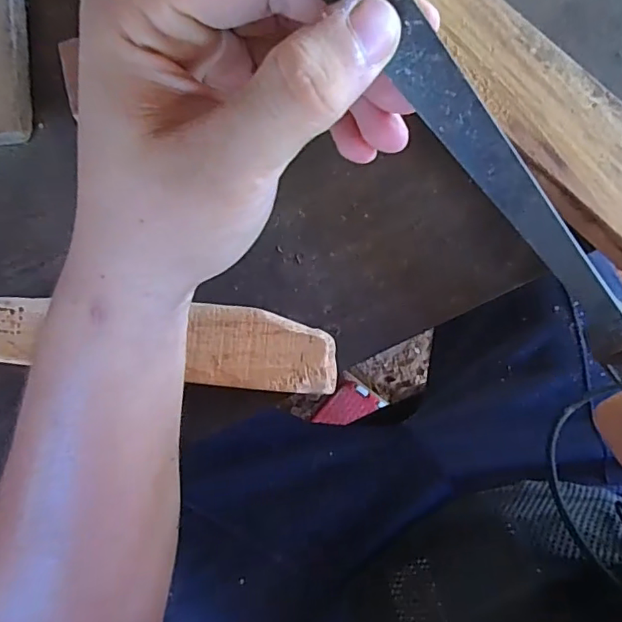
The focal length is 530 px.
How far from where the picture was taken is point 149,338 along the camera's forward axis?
0.628 feet

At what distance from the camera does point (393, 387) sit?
1014 millimetres

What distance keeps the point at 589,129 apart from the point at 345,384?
0.592 m

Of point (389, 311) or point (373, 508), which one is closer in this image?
point (389, 311)

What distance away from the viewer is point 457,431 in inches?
17.68

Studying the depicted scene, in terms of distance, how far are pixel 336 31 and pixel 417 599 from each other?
0.336m

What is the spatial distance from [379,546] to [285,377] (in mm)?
202

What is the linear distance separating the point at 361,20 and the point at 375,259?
17.6 cm

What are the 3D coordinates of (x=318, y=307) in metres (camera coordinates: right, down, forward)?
(0.006, -0.002, 0.294)

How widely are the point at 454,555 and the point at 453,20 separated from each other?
0.329 m

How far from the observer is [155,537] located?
0.810ft

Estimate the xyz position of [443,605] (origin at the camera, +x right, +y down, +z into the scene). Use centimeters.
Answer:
(8.4, 18.2, 32.5)

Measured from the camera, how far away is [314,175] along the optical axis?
11.90 inches

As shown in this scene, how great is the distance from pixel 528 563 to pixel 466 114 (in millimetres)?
279

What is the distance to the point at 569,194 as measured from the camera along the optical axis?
268mm

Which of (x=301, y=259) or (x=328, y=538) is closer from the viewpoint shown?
(x=301, y=259)

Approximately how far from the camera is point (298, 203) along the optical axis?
303 mm

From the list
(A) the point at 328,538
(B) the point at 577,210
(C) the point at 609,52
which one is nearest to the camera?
(B) the point at 577,210

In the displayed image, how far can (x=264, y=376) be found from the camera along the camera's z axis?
27.2cm

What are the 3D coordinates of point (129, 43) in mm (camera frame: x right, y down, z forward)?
(-47, -71, 139)

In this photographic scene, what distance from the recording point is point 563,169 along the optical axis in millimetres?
267

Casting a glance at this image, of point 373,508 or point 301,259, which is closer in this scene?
point 301,259

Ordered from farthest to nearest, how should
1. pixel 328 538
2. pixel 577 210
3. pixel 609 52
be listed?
pixel 328 538, pixel 609 52, pixel 577 210
